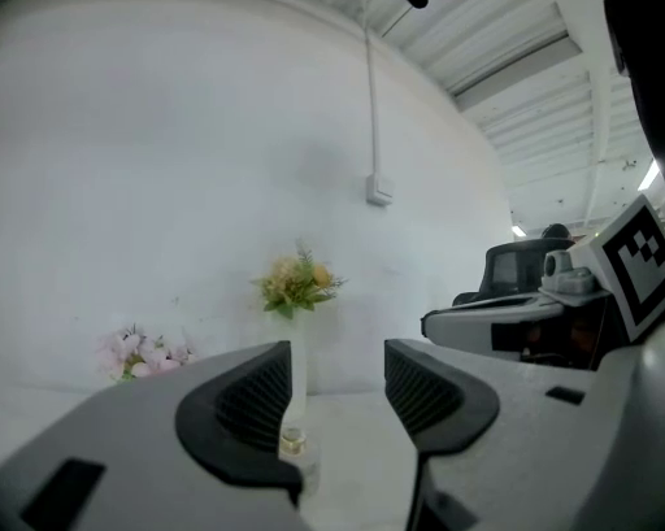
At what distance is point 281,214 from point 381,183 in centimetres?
32.9

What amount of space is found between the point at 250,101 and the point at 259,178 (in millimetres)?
244

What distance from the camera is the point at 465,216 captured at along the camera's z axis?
0.972 meters

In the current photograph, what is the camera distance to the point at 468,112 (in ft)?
3.788

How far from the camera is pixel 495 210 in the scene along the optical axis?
4.313ft

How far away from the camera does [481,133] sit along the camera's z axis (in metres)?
1.434

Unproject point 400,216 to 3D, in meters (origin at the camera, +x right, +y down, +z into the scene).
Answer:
(0.250, -0.180, 0.677)

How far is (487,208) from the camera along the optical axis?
120.2 centimetres

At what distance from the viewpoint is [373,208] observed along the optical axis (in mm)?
614

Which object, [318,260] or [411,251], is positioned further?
[411,251]

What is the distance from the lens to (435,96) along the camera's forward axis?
97.4 cm

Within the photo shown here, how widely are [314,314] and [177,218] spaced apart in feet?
1.294

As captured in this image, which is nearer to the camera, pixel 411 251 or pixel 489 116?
pixel 411 251

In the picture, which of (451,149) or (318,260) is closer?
(318,260)

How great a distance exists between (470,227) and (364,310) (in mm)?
905

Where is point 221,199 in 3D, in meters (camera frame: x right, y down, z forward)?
(-0.253, -0.147, 0.397)

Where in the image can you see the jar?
(295,440)

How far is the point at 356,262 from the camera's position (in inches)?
22.55
